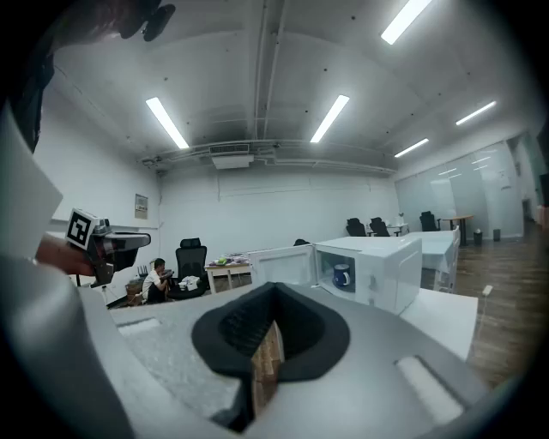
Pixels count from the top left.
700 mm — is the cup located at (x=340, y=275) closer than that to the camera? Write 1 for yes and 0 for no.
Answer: 1
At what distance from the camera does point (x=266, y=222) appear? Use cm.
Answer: The camera is 346.5 cm from point (x=266, y=222).
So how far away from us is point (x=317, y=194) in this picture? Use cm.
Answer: Maybe 376.0 cm.
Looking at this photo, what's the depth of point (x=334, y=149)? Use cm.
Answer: Somewhere near 386.7 cm.
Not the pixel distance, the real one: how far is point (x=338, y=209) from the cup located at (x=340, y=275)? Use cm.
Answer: Looks like 370.7 cm.
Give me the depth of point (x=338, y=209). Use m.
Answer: I'd say 3.807 m.
